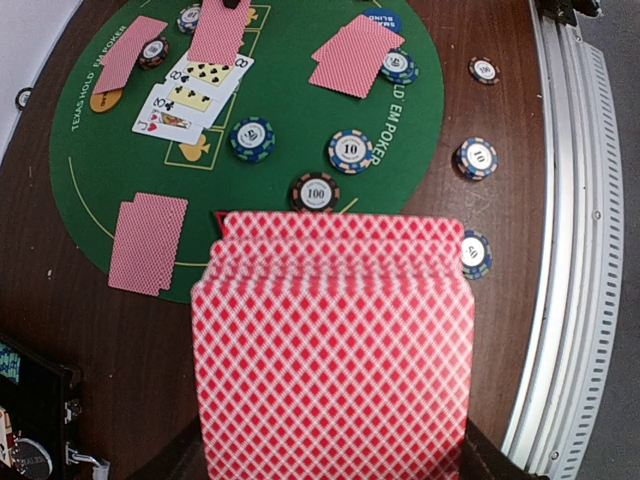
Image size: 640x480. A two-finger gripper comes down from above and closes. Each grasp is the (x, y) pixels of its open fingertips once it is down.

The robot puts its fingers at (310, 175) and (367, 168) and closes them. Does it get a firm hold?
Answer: No

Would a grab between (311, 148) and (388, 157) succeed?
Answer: Yes

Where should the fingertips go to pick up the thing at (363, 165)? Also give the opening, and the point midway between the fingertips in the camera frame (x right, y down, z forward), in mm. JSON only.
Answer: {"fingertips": [[318, 149], [382, 159]], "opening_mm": 60, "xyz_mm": [20, -89, 305]}

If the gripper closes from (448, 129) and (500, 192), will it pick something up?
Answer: Yes

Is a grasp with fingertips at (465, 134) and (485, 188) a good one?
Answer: Yes

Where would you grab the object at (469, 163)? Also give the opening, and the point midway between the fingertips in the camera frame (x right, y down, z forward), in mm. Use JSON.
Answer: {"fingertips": [[454, 137], [495, 183]], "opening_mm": 61, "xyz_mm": [145, -89, 304]}

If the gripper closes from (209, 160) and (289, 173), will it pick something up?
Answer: No

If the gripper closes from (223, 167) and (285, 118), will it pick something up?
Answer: Yes

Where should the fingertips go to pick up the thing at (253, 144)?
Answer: [[226, 157], [282, 128]]

